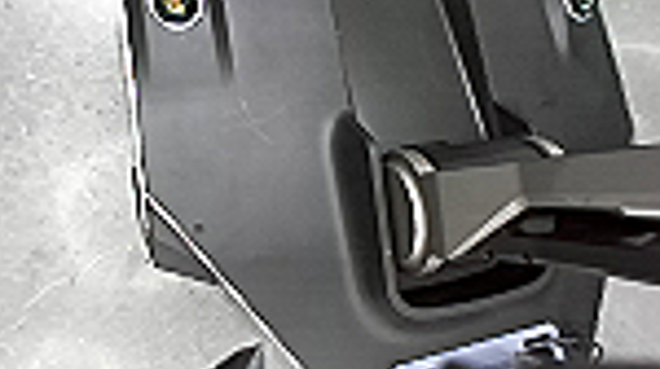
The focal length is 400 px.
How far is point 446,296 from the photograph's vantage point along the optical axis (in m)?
0.428

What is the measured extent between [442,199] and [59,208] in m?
0.613

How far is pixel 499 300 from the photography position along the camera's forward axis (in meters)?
0.428

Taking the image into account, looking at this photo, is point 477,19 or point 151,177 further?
point 477,19

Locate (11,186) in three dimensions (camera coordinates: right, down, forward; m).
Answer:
(-0.506, 0.004, 0.620)

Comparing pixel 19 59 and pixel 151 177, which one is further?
pixel 19 59

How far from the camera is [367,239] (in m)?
0.410

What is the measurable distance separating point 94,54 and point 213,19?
359mm

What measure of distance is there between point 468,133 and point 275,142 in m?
0.262

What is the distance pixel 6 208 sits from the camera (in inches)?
24.35

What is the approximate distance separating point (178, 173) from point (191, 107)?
2.73 inches

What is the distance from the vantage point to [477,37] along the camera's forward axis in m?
0.523

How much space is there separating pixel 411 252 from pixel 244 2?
0.320m

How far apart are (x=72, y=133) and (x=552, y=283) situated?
740 mm

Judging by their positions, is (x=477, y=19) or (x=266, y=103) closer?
(x=266, y=103)

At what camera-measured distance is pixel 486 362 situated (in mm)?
431

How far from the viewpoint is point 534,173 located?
0.278 meters

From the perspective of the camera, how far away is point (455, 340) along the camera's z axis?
43.5 cm

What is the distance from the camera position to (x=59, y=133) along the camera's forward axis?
25.19 inches

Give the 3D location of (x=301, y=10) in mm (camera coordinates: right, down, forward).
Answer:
(-33, -197, 451)

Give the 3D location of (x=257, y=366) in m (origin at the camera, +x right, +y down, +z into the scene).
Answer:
(-0.021, 0.052, 0.113)

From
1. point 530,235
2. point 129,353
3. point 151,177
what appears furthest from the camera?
point 129,353

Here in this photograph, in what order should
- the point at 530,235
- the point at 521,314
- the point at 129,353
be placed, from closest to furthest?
the point at 530,235 < the point at 521,314 < the point at 129,353
